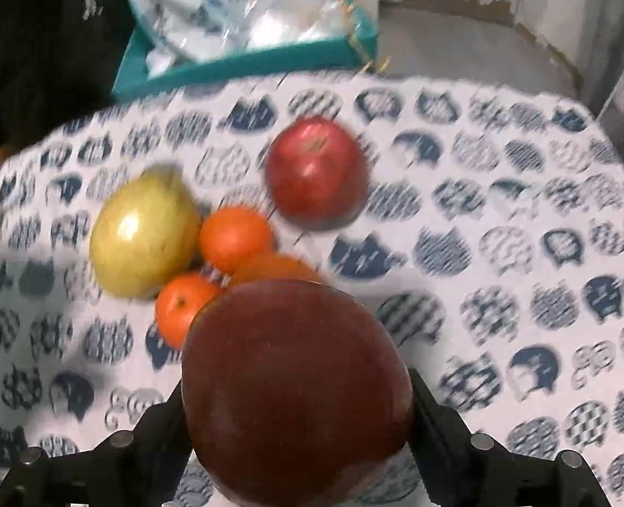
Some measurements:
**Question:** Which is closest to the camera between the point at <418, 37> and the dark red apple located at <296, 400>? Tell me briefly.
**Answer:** It's the dark red apple located at <296, 400>.

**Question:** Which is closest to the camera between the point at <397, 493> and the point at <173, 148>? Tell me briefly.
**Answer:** It's the point at <397, 493>.

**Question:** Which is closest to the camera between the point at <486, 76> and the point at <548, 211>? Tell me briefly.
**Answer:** It's the point at <548, 211>.

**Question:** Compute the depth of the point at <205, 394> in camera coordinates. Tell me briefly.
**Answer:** Somewhere near 2.7 in.

